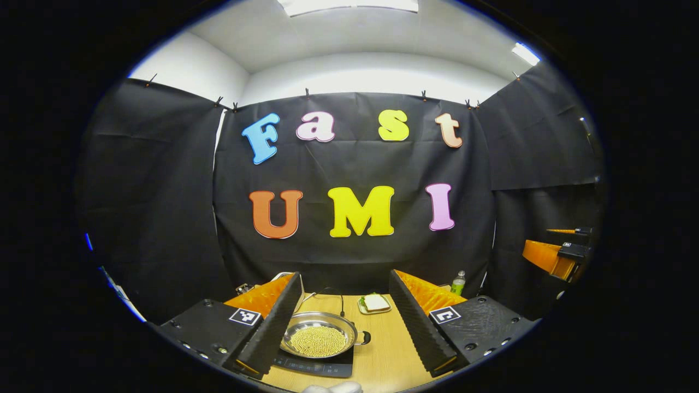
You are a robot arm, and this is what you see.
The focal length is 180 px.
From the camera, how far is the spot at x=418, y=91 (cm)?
Maybe 99.6 cm.
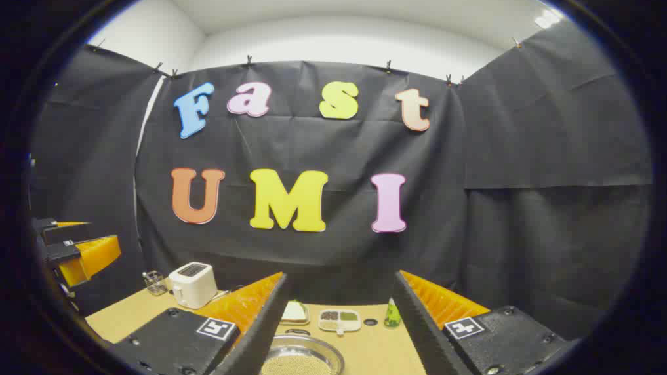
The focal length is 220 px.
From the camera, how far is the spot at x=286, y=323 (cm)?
Maybe 60.7 cm.
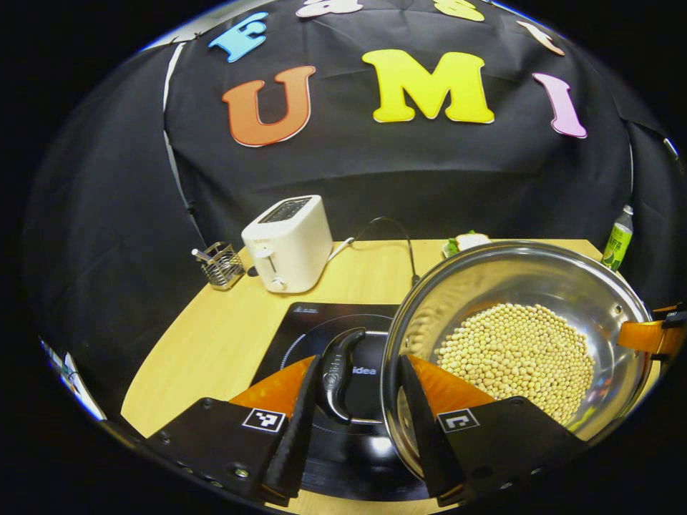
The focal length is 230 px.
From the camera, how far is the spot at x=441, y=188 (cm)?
Maybe 58.5 cm.
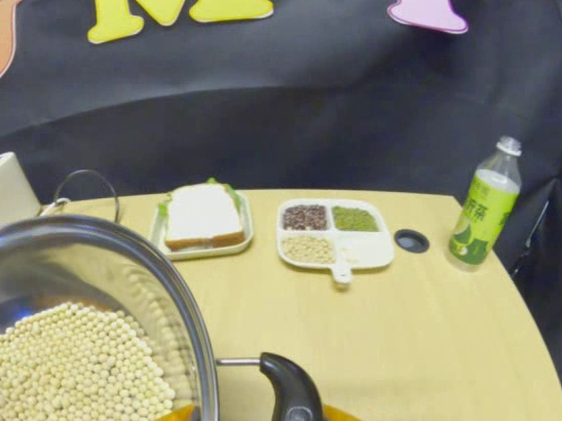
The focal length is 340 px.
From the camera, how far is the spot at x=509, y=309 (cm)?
Maybe 35.6 cm.
